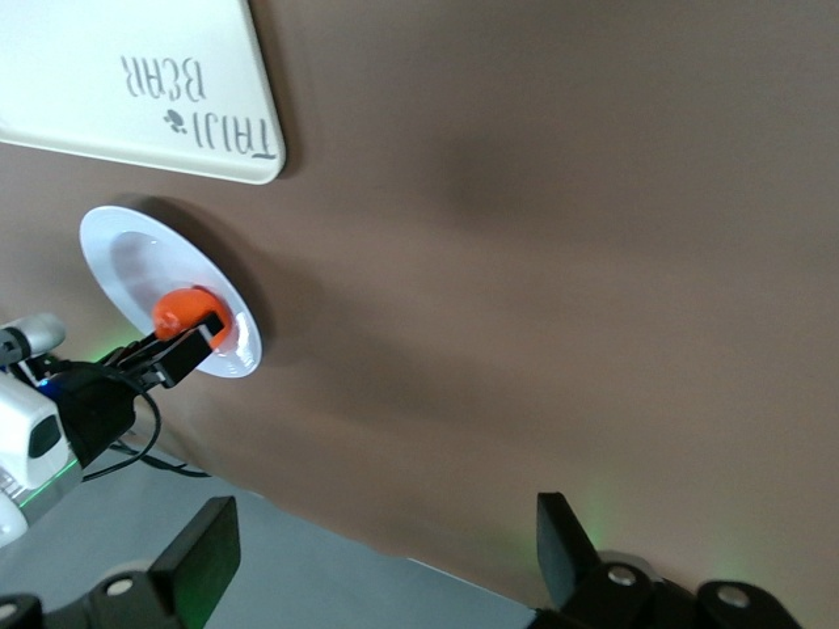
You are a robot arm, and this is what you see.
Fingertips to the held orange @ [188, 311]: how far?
Approx. 407 mm.

